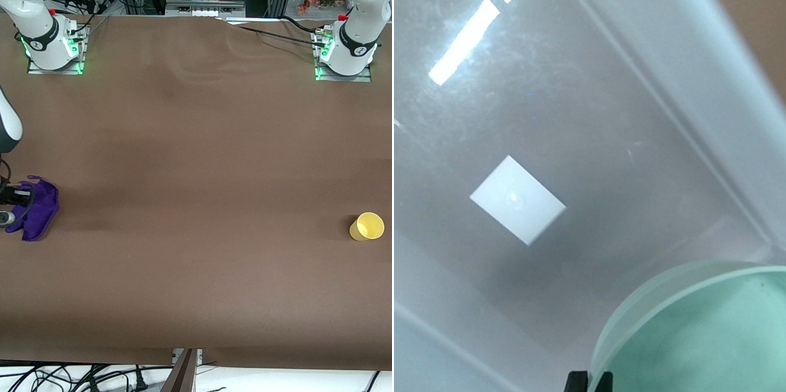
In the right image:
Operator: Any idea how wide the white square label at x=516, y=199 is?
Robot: That'd be about 4.7 cm.
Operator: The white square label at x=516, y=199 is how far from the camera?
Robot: I'd say 24.6 cm.
